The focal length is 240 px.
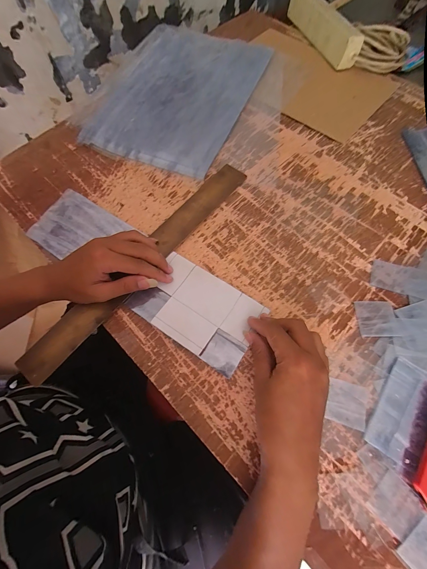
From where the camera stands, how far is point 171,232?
37.8cm

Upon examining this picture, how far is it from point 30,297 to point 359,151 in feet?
1.903

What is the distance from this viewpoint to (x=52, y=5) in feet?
2.075

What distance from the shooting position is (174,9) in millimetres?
801

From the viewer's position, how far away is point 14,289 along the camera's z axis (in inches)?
12.59

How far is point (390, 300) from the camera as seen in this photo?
335mm

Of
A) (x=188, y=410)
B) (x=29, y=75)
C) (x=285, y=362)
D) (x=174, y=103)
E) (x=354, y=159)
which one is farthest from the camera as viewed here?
(x=29, y=75)

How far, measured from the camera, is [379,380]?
297 millimetres

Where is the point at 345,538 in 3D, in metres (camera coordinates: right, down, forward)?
(0.133, 0.256, 0.247)

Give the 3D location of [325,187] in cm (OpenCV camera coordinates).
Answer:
(18.9, -16.4, 41.2)

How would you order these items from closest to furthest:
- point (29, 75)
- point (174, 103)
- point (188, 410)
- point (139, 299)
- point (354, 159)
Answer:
point (188, 410)
point (139, 299)
point (354, 159)
point (174, 103)
point (29, 75)

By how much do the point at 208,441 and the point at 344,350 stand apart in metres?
0.201

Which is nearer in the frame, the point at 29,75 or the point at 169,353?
the point at 169,353

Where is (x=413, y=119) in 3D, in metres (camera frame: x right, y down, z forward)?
(0.389, -0.321, 0.474)

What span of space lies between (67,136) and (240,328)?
0.490 metres

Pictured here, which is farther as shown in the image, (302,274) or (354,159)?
(354,159)

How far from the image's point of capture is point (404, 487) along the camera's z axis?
0.257 m

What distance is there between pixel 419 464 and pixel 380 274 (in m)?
0.225

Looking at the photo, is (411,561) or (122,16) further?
(122,16)

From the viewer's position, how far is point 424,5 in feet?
2.043

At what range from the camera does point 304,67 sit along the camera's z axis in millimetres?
535

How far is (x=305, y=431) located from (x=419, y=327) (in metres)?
0.216

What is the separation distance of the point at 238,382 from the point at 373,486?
17.3 centimetres
